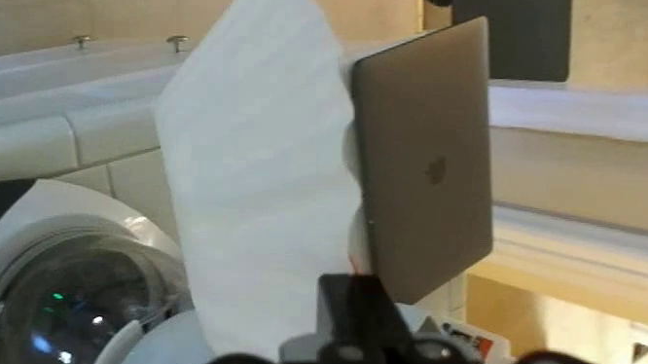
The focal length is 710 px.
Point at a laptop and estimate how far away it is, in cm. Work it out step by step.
Position in the image: (419, 83)
Opposite edges: (418, 37), (426, 296)
Span in the image = sqrt((426 - 418)**2 + (296 - 37)**2) = 259 px
Actual span ~ 31.4 cm
Distance = focal length * actual span / span in the image = 710 * 31.4 / 259 = 86.1 cm
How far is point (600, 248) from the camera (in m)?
1.678
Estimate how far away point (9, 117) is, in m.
0.575
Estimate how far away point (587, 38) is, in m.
2.467
